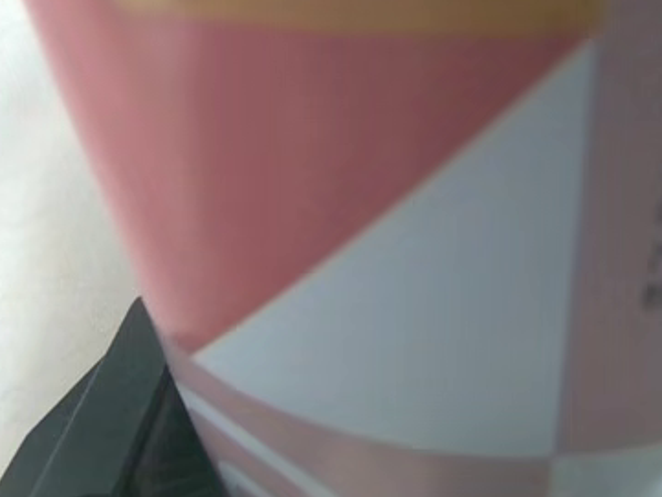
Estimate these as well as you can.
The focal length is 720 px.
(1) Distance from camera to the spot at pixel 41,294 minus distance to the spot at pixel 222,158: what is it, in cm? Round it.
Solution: approx. 7 centimeters
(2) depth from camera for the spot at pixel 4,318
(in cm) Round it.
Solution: approx. 13 centimeters
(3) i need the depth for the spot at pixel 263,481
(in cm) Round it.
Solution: approx. 6 centimeters
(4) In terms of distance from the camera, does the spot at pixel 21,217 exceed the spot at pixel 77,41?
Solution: yes
